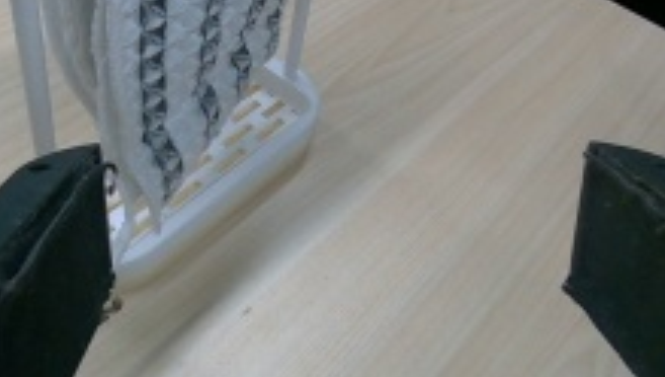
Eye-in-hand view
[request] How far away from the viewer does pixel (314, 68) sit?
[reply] 41.0cm
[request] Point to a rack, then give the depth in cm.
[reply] (217, 180), 32.2cm
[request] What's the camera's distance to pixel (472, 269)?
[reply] 33.7cm
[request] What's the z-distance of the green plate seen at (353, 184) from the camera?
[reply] No green plate in this image
